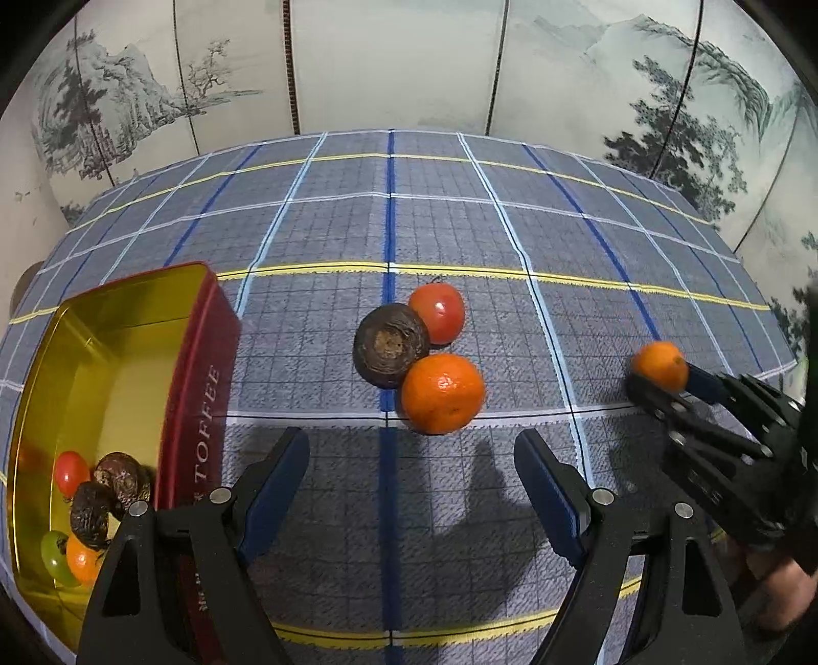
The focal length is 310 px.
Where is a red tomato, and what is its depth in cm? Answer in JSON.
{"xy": [437, 313], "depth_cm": 16.1}
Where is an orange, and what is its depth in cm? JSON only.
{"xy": [442, 393], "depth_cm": 12.8}
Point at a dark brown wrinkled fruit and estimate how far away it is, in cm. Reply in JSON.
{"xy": [391, 344], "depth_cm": 15.0}
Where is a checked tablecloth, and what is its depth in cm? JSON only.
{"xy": [460, 246], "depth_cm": 23.3}
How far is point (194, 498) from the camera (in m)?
0.10
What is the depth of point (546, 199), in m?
0.30
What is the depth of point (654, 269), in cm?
24.6
